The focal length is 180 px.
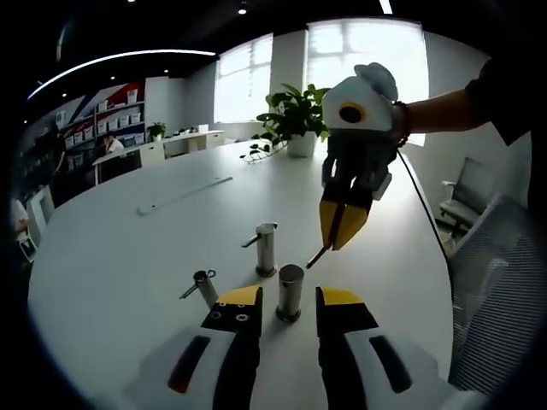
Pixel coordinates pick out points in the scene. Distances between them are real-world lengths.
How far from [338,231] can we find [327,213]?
2.1cm

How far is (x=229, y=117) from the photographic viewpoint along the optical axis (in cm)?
356.6

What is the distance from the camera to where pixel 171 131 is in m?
4.27

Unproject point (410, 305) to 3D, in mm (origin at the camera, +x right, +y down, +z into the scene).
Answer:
(154, 119, 159)

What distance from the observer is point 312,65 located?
81.75 inches

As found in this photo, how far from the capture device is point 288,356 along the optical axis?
12.2cm

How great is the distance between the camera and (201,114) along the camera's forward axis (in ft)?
13.28

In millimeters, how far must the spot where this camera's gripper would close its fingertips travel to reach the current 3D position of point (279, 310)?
65

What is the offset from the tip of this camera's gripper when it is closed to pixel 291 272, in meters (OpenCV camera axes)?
(0.001, -0.007, 0.022)

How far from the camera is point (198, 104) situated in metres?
3.99

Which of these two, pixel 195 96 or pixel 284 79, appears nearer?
pixel 284 79

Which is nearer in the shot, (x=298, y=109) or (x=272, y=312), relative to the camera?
(x=272, y=312)

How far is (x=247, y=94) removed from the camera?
3.07 m

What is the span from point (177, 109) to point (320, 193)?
5.79m

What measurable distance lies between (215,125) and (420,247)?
4.58 metres

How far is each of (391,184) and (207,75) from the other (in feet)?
16.61

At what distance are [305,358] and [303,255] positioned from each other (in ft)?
0.48

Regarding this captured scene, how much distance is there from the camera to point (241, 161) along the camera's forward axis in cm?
71.9

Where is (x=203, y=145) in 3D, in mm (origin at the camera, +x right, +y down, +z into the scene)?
(-1563, -1203, 3083)

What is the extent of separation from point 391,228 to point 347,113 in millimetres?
259

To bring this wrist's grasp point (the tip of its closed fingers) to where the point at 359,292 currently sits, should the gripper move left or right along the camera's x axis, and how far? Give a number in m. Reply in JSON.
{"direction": "right", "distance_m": 0.086}

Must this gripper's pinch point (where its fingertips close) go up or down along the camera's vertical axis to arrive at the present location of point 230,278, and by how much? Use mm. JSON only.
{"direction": "down", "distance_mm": 28}

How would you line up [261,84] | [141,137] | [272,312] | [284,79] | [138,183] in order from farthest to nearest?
1. [141,137]
2. [261,84]
3. [284,79]
4. [138,183]
5. [272,312]

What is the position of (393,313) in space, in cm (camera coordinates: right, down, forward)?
(12.4, 12.1, 15.4)

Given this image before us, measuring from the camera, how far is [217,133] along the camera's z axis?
3.11m

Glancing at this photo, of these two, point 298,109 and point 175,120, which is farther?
point 175,120

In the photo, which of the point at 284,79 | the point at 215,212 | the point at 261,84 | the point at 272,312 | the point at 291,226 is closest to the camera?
the point at 272,312
